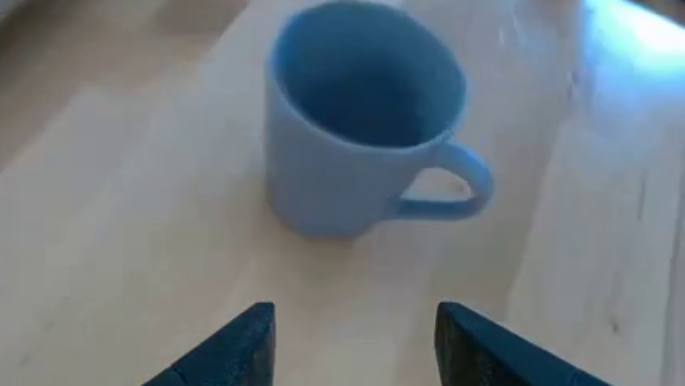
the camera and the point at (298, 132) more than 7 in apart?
yes
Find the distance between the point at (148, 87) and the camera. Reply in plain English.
The point at (148, 87) appears at a camera distance of 12.7 in.
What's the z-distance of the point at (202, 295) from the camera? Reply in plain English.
The point at (202, 295) sits 10.5 in from the camera.
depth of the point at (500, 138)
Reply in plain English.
Looking through the camera, the point at (500, 138) is about 14.5 in away.
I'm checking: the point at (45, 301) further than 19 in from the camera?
no
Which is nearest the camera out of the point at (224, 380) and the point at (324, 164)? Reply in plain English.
Of the point at (224, 380) and the point at (324, 164), the shallower in depth is the point at (224, 380).
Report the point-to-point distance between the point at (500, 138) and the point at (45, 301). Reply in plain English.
Going straight from the point at (500, 138) to the point at (45, 301) covers 11.7 in.
